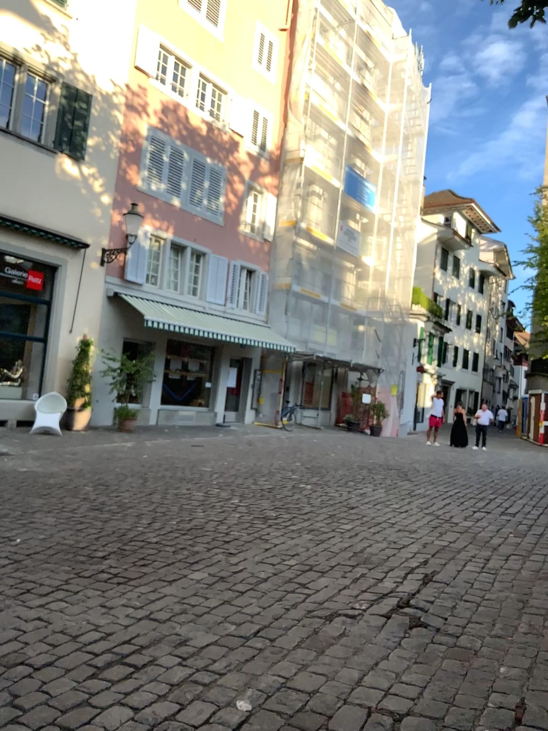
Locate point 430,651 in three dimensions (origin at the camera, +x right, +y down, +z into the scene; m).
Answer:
(0.76, 1.40, 2.93)

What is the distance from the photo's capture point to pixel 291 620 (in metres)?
3.27

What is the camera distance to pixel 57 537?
4809mm

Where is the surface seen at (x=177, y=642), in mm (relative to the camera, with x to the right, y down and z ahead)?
(-463, 1374, 2951)

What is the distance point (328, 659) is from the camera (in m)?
2.81

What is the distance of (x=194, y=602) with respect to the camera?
3494 mm

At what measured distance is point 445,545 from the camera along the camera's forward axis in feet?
15.9

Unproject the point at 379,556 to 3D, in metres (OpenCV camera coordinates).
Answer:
(0.79, 1.47, 4.51)

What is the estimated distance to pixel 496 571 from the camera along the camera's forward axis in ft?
13.9

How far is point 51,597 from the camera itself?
11.5ft

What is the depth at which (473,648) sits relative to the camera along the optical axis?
9.77 ft

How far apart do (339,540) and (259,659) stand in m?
2.26

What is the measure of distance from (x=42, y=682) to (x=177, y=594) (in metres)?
1.16

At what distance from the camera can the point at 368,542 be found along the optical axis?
193 inches
